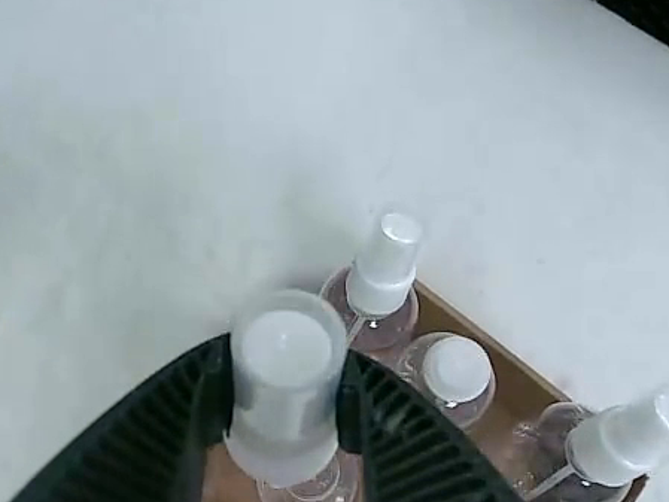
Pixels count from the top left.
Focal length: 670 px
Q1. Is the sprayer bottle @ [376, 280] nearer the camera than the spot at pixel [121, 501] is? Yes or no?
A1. no

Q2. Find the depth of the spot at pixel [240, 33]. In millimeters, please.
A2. approximately 437 mm

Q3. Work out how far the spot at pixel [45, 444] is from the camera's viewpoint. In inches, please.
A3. approximately 13.0 in

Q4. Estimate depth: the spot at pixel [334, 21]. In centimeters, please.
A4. approximately 44.2 cm

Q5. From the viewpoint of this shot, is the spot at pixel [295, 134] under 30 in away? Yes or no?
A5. yes

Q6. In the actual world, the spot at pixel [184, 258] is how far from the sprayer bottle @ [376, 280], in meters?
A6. approximately 0.170 m

